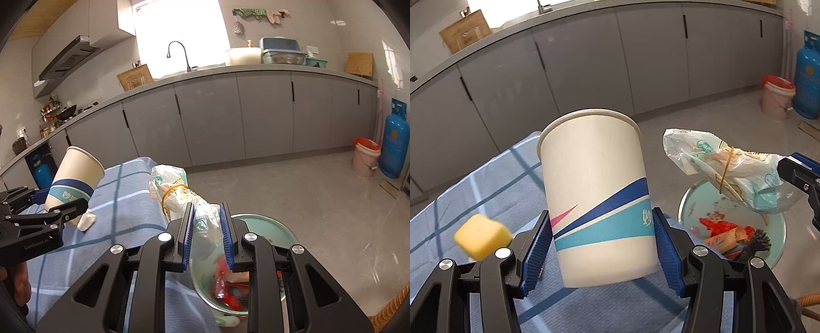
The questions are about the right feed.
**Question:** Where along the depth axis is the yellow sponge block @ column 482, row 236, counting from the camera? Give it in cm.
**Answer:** 18.0 centimetres

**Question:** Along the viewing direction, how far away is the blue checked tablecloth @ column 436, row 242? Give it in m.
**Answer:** 0.225 metres

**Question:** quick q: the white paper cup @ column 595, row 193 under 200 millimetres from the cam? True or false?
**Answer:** True

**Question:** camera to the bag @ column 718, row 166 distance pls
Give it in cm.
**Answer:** 17.3 centimetres

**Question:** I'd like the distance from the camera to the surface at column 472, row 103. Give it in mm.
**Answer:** 864 millimetres

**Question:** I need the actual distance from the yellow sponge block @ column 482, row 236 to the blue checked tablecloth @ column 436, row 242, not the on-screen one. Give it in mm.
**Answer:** 166 millimetres

